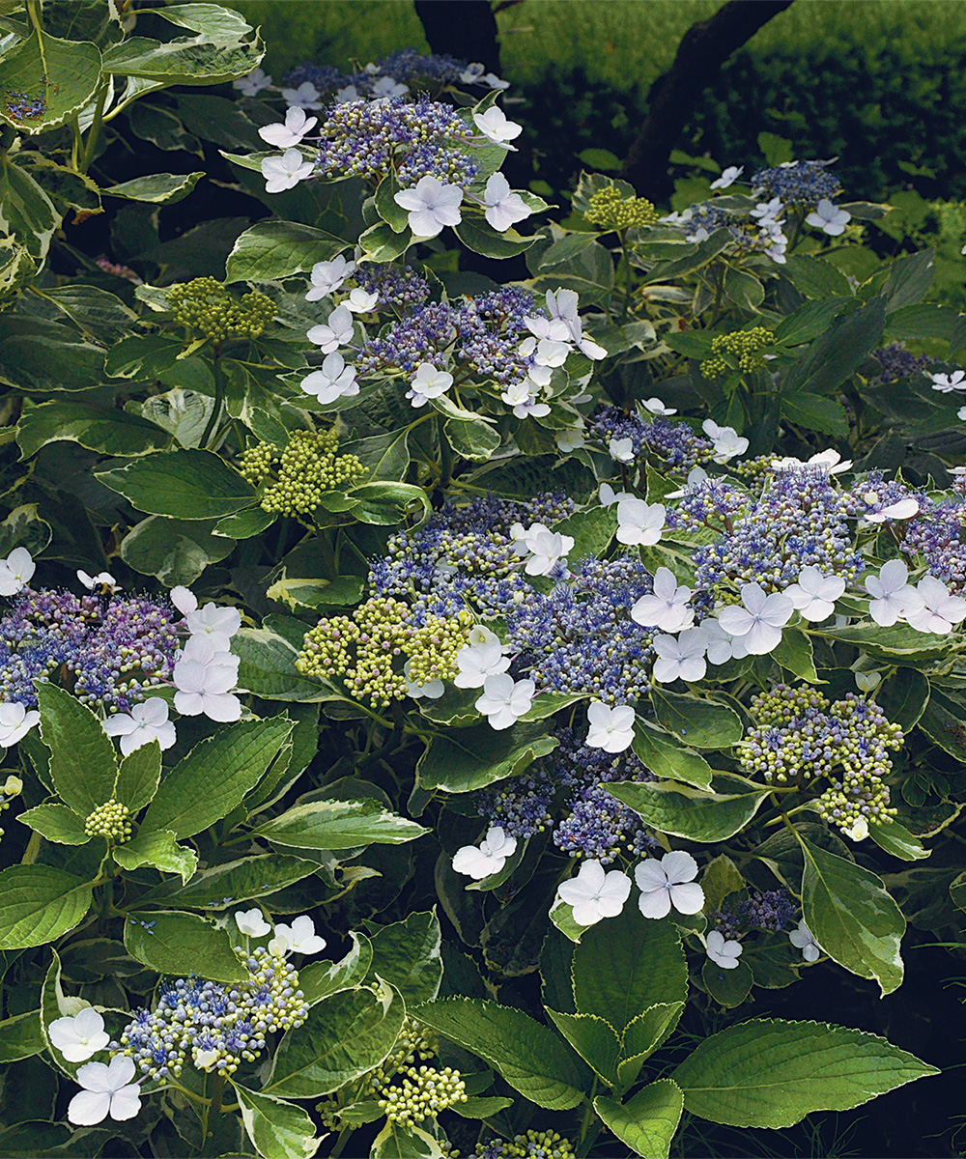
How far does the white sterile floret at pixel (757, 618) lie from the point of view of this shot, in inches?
About 35.7 in

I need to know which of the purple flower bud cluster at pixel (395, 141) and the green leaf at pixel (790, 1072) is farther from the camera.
The purple flower bud cluster

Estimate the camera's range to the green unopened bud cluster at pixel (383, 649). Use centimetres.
About 97.6 cm

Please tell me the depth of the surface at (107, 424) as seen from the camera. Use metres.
About 1.114 m

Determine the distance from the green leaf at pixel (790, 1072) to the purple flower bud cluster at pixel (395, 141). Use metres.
About 0.588 m

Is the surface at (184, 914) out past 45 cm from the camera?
Yep

